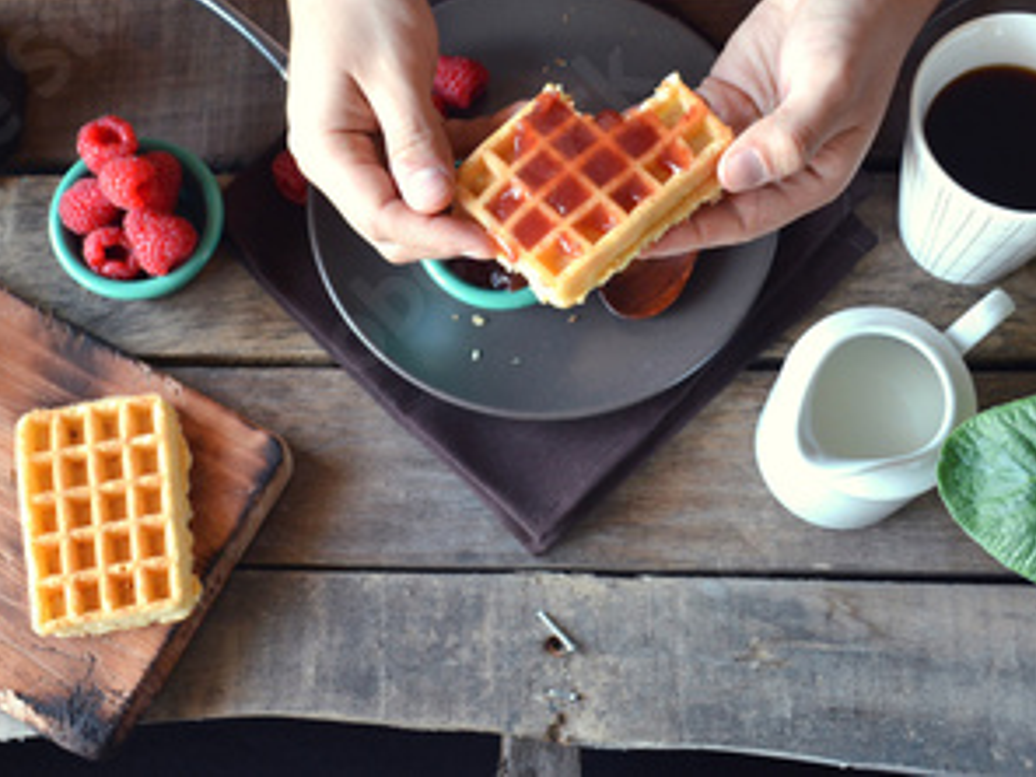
Side to side, the width of the white ceramic creamer jug is about 81 mm.
The real width of the waffle held in hands at (589, 183) is roughly 76 mm.
Relative to the camera, the white coffee cup at (992, 225) sits at a depth of 700 mm.
The object referred to as the white ceramic creamer jug is roughly 123 mm long.
